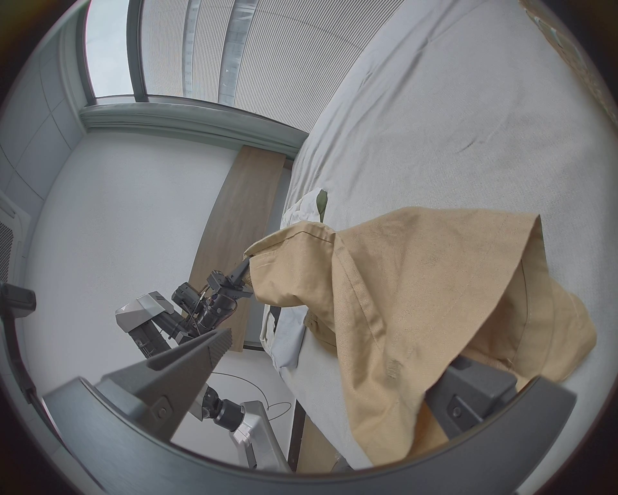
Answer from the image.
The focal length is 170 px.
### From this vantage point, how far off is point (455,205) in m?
0.142

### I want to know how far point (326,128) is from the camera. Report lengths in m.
0.679

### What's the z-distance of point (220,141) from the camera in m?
1.172

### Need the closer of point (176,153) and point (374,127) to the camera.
point (374,127)

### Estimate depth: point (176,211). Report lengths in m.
0.951

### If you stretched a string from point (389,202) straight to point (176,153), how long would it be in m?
1.646

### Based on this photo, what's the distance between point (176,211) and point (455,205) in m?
1.361

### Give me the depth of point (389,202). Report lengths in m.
0.244

